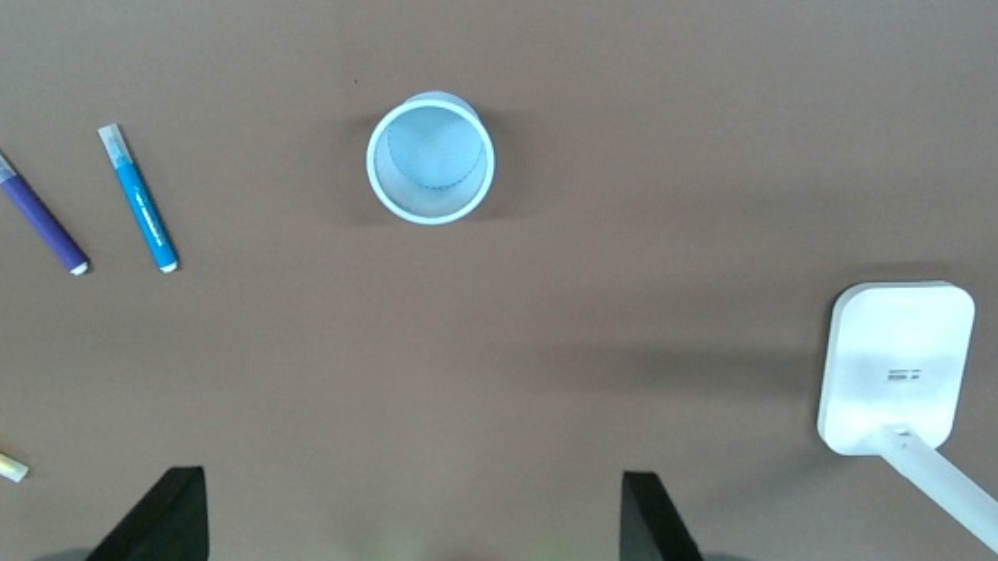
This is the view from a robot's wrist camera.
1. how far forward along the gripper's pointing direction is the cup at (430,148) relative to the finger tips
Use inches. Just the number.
17.0
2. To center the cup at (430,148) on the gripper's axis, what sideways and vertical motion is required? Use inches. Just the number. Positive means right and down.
[-0.6, -3.1]
